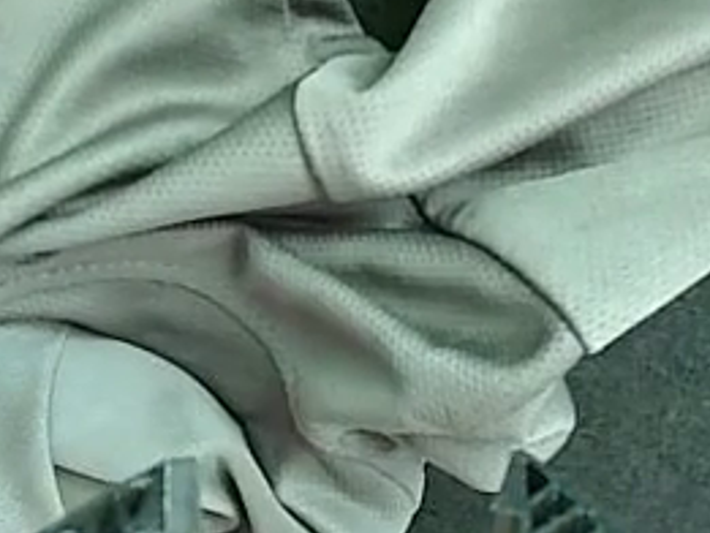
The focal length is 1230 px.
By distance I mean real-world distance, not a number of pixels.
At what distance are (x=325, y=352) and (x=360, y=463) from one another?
34mm

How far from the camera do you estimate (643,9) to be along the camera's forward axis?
19.7cm

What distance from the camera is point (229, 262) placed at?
21.2cm

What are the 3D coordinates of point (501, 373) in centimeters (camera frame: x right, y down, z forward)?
(2.1, 1.6, 18.0)

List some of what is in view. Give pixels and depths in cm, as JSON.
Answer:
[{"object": "grey shirt", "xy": [1, 104], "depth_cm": 20.5}]

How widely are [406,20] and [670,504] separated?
12.3 cm

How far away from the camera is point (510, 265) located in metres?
0.186

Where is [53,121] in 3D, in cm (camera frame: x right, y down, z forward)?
(-4.9, -2.4, 20.2)

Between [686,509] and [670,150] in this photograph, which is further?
[686,509]

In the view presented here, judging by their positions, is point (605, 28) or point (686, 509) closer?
point (605, 28)

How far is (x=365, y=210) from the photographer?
0.211 m

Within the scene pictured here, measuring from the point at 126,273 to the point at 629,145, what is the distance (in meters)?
0.087

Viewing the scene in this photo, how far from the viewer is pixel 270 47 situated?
0.213 m

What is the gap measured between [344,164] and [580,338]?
0.042 metres

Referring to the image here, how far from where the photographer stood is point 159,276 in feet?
0.709

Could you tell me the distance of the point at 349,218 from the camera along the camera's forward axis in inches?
8.26

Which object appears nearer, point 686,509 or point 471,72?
point 471,72

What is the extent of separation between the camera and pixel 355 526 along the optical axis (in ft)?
0.789
